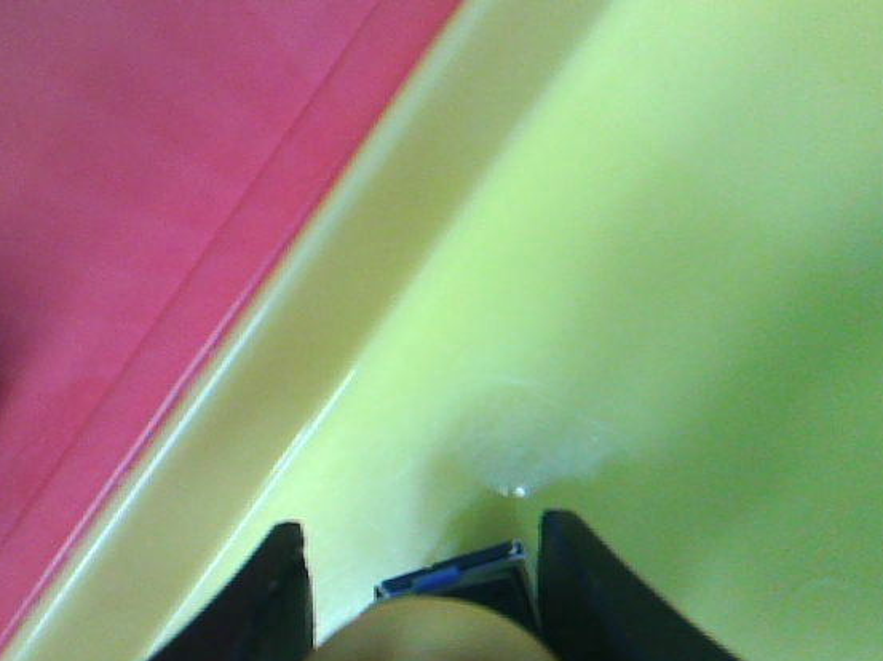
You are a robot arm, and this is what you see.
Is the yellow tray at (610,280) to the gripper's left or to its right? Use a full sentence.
From the hand's current position, the yellow tray is to the right.
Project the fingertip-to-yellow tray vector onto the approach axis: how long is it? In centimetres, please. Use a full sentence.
The forward distance from the fingertips along the gripper's axis to the yellow tray is 6.7 centimeters.
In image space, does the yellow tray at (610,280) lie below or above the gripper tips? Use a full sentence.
In the 2D image, the yellow tray at (610,280) is above the gripper tips.
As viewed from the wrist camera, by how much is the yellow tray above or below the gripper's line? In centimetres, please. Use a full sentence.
The end-effector-frame vertical offset from the gripper line to the yellow tray comes out to 2.9 centimeters up.
